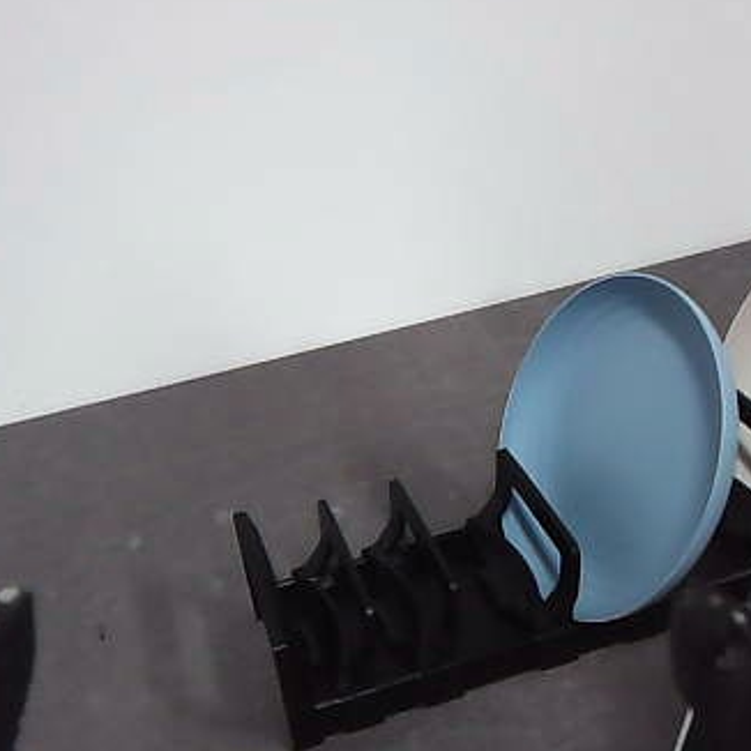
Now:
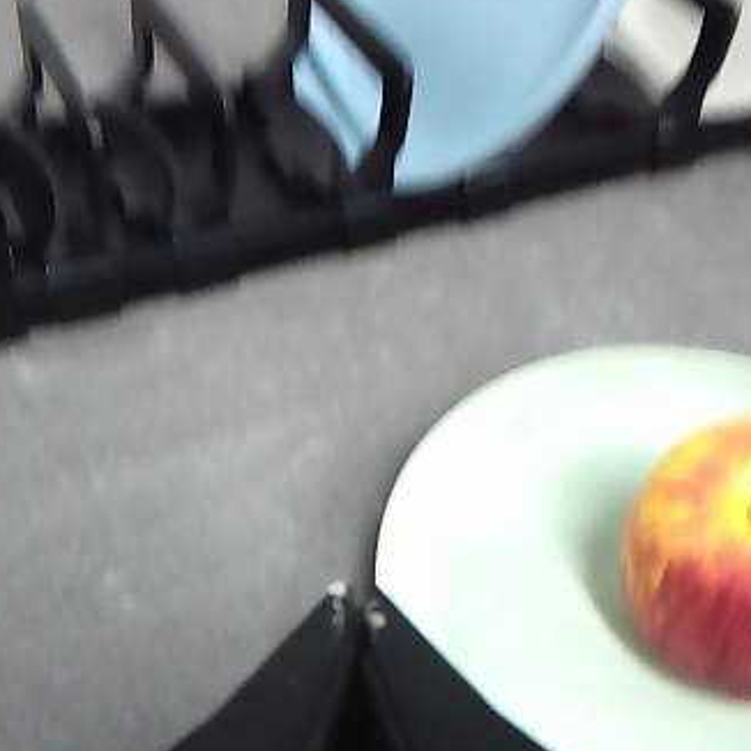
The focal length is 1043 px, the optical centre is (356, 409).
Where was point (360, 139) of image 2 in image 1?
[550, 577]
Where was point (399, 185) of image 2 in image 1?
[577, 620]
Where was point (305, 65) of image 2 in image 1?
[510, 516]
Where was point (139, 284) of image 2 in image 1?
[396, 701]
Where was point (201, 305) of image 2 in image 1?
[439, 714]
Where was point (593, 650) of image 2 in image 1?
out of view
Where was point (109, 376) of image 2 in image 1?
out of view
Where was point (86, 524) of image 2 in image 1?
out of view
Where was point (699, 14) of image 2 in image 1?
out of view
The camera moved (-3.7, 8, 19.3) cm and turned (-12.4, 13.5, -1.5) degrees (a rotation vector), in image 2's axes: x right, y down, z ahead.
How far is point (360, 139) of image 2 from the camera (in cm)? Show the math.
Same point in image 1: (550, 577)
Lens distortion: small
Without the rotation = (550, 577) rotated by (12.4, -13.5, 1.5) degrees = (299, 350)
Disparity in y = 350 − 139 = 211 px
Pixels from centre = 350 − 409 = -59 px
Depth = (focal length × move down − pixels from centre × move ahead) / disparity = (1043 × 8 − (-59) × 19.3) / 211 = (8344 − (-1138.7)) / 211 = 9482.7 / 211 = 44.9 cm
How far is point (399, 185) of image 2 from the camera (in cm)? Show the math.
Same point in image 1: (577, 620)
Lens distortion: small
Without the rotation = (577, 620) rotated by (12.4, -13.5, 1.5) degrees = (323, 391)
Disparity in y = 391 − 185 = 206 px
Pixels from centre = 391 − 409 = -18 px
Depth = (focal length × move down − pixels from centre × move ahead) / disparity = (1043 × 8 − (-18) × 19.3) / 206 = (8344 − (-347.4)) / 206 = 8691.4 / 206 = 42.2 cm
